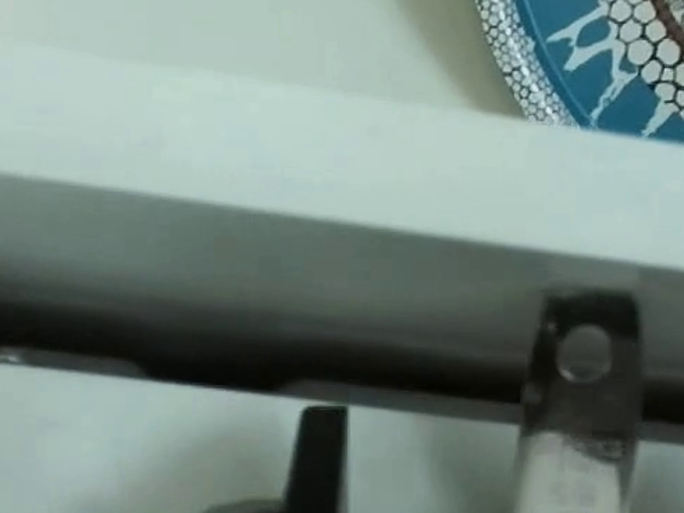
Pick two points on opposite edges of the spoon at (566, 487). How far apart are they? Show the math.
Real size: about 1.7 cm
Opposite edges: (516, 482), (632, 495)
Size in the image = sqrt((632 - 516)^2 + (495 - 482)^2) = 117 px
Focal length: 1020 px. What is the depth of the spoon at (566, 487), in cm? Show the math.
Distance from the camera = focal length * real size / size in the image = 1020 * 1.7 / 117 = 14.8 cm
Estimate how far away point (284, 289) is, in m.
0.169
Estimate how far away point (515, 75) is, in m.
0.534
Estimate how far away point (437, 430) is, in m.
0.175
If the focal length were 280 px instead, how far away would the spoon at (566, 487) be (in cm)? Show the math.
Distance from the camera = focal length * real size / size in the image = 280 * 1.7 / 117 = 4.1 cm
